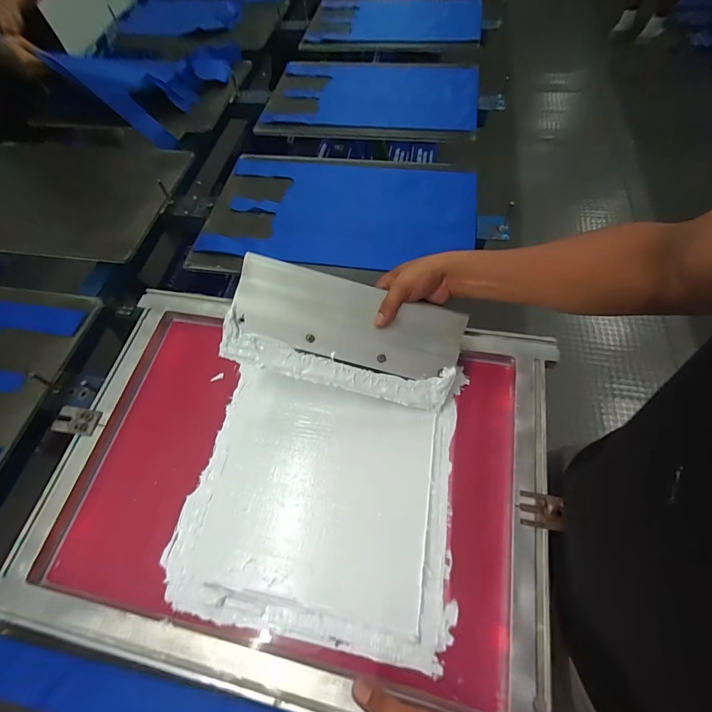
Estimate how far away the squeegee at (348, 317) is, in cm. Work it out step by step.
Opposite edges: (226, 314), (466, 382)
Physical size ≈ 32.8 cm
Apparent size = √((466 - 226)² + (382 - 314)²) = 249 px
Focal length ≈ 380 px
Depth = focal length · physical size / apparent size = 380 · 32.8 / 249 = 50.1 cm
